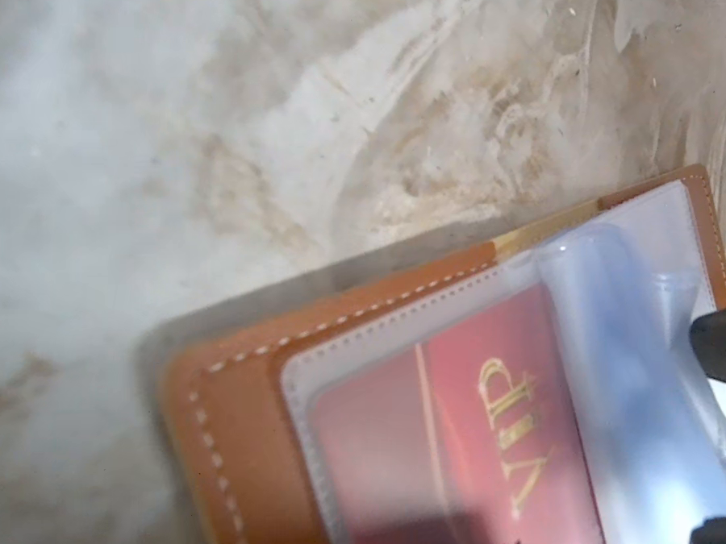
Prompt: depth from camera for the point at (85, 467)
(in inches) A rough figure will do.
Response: About 3 inches.

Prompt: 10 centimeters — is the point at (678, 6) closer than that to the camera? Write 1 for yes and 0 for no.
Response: 0

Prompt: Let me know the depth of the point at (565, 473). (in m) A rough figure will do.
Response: I'd estimate 0.11 meters.

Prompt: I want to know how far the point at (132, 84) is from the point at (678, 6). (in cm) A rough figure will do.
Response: It comes to 17 centimeters.

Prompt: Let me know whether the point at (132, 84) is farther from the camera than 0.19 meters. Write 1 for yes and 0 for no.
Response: 0

